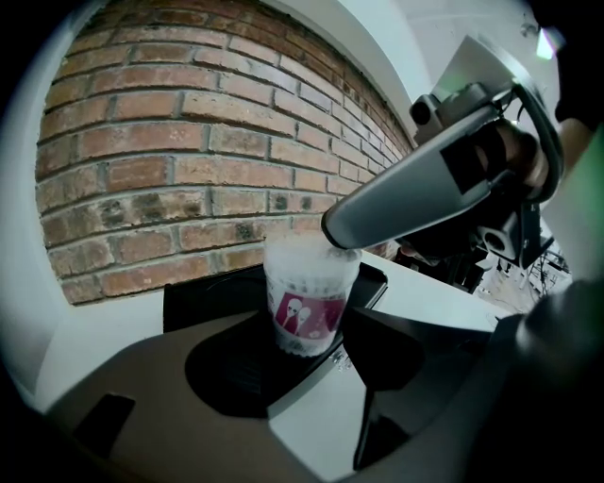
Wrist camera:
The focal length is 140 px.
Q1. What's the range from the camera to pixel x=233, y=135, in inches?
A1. 8.2

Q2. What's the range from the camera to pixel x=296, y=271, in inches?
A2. 2.4

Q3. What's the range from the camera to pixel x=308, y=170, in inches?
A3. 13.3

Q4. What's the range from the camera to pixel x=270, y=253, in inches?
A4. 2.8

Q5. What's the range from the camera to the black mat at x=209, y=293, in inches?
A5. 4.9

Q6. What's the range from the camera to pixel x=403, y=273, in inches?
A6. 13.7

